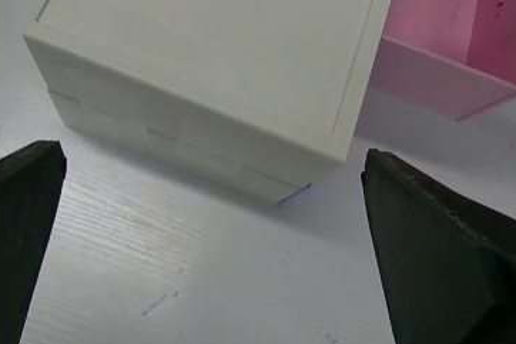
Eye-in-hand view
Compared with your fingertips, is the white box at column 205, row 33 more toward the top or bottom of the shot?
top
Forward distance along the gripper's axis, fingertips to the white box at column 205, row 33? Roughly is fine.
122 mm
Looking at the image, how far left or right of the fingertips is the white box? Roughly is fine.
left by 8 mm
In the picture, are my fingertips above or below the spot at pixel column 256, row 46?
below
